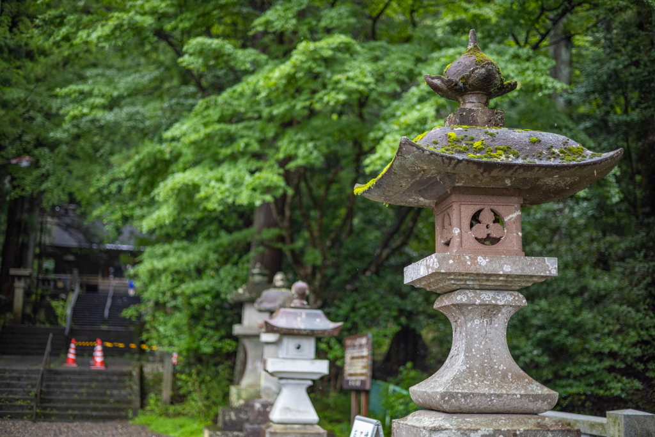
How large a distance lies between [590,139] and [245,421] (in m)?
7.52

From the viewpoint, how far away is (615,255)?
988cm

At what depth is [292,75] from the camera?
32.1 feet

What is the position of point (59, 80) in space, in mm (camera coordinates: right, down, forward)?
(-5748, -2967, 12305)

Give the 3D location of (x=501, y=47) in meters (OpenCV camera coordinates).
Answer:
(2.83, -2.77, 9.29)

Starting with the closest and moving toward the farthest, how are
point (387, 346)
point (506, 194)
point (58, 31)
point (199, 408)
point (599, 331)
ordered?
point (506, 194) → point (599, 331) → point (58, 31) → point (199, 408) → point (387, 346)

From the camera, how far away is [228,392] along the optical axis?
13445 mm

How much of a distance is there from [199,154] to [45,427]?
604cm

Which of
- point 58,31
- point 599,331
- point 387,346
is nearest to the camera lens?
point 599,331

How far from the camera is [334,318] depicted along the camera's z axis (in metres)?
13.3

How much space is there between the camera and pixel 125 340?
19.8 meters

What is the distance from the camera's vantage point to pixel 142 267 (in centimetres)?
1204

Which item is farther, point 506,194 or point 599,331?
point 599,331

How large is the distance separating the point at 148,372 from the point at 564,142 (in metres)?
13.4

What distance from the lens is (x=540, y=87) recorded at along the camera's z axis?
890cm

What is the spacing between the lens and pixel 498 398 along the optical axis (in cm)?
390

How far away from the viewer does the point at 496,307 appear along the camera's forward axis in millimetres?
4188

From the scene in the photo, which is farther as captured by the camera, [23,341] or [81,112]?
[23,341]

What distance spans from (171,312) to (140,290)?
42.1 inches

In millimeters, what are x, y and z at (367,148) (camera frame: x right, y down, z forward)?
(819, -1442, 11742)

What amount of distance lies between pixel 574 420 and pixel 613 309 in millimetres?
3257

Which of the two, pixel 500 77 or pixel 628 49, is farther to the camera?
pixel 628 49

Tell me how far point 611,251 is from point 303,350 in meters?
5.91
